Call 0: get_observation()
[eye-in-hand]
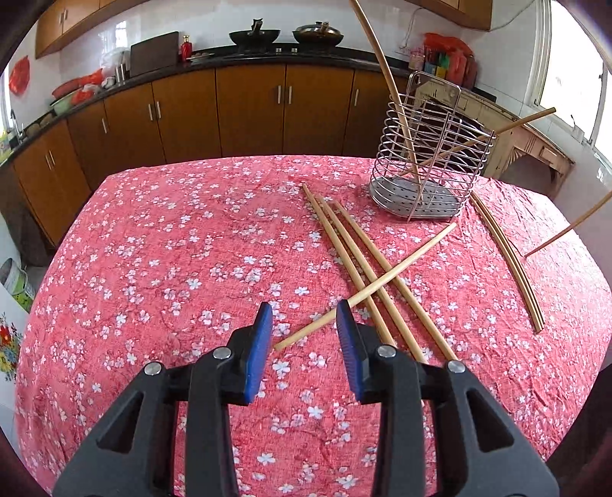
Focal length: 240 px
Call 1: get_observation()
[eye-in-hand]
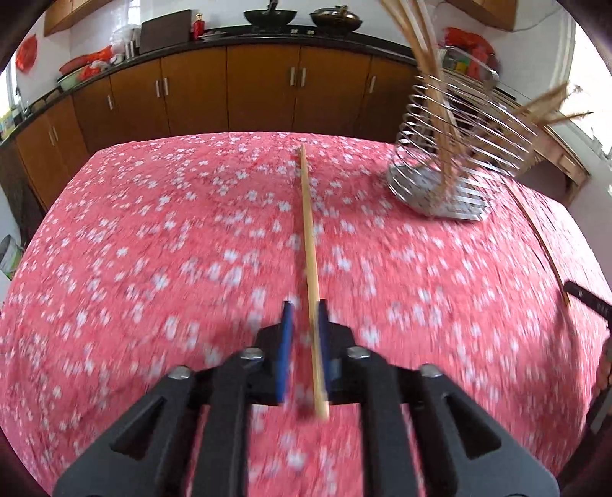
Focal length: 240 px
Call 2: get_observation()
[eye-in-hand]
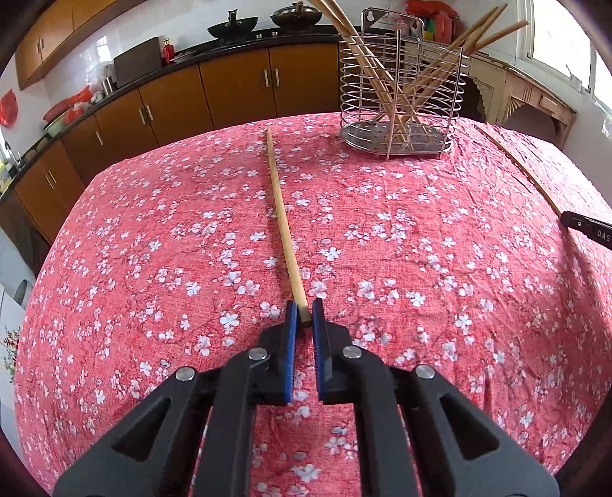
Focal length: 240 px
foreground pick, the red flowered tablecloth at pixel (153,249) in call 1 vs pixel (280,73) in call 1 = red flowered tablecloth at pixel (153,249) in call 1
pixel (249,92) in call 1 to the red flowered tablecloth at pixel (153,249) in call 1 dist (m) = 1.214
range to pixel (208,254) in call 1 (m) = 0.157
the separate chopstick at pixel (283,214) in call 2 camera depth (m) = 0.173
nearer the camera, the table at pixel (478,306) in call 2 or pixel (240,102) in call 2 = table at pixel (478,306) in call 2
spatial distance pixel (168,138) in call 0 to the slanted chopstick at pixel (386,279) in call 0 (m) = 1.457
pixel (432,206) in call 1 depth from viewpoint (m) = 0.205
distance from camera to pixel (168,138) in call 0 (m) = 1.127
